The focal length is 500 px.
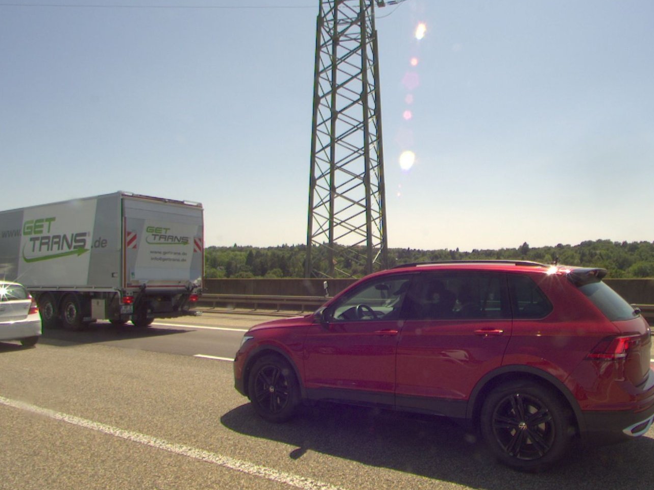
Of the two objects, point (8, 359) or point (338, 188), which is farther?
point (338, 188)

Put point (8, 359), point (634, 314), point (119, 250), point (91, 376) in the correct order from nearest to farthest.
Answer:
point (634, 314) → point (91, 376) → point (8, 359) → point (119, 250)

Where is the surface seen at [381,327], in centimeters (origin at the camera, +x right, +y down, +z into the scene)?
(51, 73, 453)

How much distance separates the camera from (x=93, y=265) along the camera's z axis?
47.6 feet

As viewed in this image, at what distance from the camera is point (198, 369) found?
858 cm

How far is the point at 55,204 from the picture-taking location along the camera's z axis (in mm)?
15832

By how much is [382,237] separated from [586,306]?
158ft

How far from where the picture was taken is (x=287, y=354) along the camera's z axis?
513cm

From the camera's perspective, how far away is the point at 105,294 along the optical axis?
1511cm

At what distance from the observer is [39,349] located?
1122cm

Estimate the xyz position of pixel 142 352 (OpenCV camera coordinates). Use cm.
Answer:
(-373, 213, 1063)

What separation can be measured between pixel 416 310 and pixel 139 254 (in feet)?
37.0

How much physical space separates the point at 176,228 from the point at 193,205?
957mm

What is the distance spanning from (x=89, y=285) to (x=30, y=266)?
3.33m

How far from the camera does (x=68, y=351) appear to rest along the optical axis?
433 inches

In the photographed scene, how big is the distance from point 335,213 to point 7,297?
43524mm

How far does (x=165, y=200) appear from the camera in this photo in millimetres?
14480

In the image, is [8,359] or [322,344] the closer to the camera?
[322,344]

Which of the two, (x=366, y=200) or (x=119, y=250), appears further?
(x=366, y=200)

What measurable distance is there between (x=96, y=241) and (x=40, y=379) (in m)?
6.93

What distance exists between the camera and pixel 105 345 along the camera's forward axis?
11768 mm

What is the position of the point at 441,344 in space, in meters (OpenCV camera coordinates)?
(0.97, 0.81, 4.11)

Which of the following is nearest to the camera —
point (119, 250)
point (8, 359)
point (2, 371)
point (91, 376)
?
point (91, 376)
